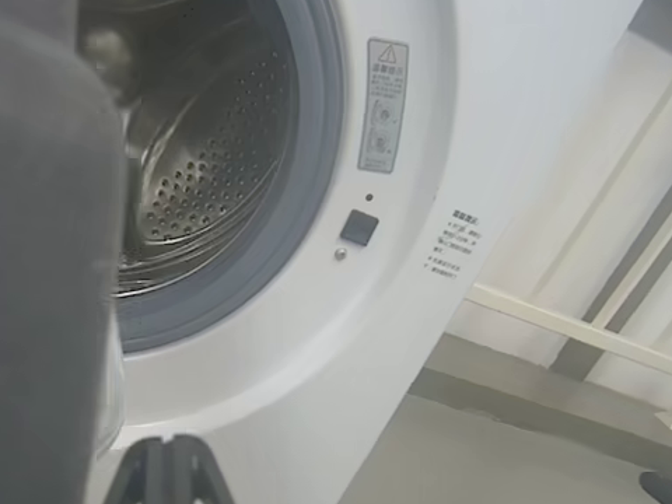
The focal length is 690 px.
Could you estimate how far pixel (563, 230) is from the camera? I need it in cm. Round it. roughly 149 centimeters
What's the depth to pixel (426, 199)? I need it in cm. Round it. roughly 48 centimeters
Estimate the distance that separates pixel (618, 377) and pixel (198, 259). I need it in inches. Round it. roughly 56 inches
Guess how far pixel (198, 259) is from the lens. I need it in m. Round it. roughly 0.50 meters
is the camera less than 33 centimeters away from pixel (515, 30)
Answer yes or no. no
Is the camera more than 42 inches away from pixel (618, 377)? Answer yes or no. yes
